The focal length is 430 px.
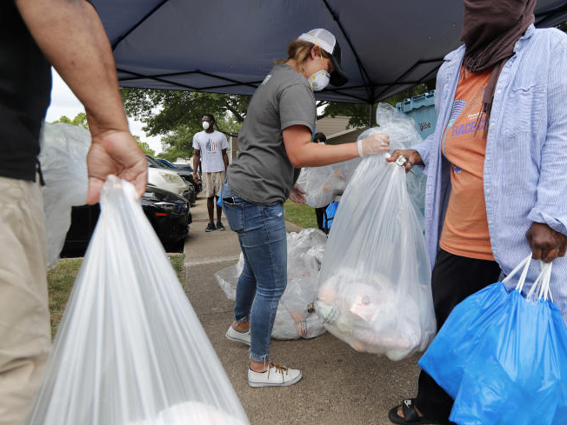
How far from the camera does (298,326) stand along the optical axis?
2789 mm

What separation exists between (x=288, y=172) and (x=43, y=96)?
1250 millimetres

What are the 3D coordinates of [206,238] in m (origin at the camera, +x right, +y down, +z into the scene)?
(-1.13, 0.39, 6.41)

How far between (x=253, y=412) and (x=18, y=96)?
169 cm

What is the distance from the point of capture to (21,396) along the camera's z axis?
0.88 metres

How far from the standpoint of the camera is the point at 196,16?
13.3 ft

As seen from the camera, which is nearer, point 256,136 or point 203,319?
point 256,136

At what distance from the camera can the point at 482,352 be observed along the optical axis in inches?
51.5

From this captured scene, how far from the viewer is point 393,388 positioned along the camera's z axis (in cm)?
217

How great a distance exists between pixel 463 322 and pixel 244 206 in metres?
1.11

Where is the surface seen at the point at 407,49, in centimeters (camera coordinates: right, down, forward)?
(130, -170, 441)

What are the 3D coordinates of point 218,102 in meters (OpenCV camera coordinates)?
(-2.29, -3.93, 15.39)

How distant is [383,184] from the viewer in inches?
79.4

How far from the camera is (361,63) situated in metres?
4.78

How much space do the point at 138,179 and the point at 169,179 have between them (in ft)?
19.8

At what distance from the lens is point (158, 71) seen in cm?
502

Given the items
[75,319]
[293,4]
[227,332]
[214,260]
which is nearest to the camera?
[75,319]

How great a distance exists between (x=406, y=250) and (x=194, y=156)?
20.0 feet

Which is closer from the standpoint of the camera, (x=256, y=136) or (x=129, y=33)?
(x=256, y=136)

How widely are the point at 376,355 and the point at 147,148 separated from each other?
1666 inches

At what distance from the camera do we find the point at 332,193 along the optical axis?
2.91 metres

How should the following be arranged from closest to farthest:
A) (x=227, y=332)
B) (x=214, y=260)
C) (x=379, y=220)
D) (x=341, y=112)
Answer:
(x=379, y=220), (x=227, y=332), (x=214, y=260), (x=341, y=112)

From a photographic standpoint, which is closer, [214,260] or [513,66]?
[513,66]
